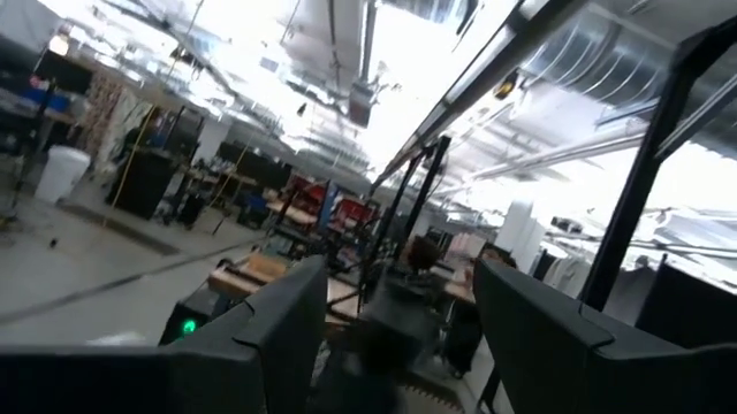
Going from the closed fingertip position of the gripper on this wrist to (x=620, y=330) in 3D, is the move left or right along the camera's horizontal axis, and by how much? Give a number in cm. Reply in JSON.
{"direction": "right", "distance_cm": 3.3}

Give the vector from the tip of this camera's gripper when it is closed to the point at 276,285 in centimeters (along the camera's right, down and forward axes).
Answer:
(-3.1, -0.2, -2.7)

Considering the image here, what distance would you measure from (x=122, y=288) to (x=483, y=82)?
3.327 m

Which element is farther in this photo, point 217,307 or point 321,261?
point 217,307

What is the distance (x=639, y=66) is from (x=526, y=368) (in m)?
2.951

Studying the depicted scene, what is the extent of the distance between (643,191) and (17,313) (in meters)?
3.248

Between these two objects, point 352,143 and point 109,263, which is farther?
point 352,143

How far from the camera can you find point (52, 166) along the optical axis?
14.964 feet

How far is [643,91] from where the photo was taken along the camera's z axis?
2435 mm

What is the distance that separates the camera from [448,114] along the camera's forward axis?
3083mm

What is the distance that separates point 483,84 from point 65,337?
3040mm

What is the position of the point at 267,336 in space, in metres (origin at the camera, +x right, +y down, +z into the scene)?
(-0.017, 0.021, 0.061)

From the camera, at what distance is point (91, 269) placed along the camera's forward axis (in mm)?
3298

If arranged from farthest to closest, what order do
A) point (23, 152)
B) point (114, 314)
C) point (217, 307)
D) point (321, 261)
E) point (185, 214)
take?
point (185, 214) > point (23, 152) > point (114, 314) > point (217, 307) > point (321, 261)

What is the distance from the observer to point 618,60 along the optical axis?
7.639 feet

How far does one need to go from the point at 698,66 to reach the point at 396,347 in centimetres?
77.0

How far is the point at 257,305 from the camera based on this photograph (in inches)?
2.85

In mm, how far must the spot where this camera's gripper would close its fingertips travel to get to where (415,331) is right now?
281

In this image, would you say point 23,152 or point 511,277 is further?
point 23,152

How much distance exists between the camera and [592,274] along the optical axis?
69.2cm

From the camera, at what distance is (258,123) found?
5.886 meters

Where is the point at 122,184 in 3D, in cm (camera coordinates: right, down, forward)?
(-352.2, -36.4, 524.2)

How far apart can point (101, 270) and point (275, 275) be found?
231.3 cm

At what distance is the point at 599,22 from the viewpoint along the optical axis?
2281 mm

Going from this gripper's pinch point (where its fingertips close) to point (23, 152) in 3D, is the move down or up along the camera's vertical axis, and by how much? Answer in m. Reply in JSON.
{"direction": "up", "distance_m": 0.708}

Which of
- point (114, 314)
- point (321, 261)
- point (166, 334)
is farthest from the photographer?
point (114, 314)

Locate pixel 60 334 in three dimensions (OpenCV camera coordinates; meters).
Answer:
(-1.928, 0.770, 2.289)
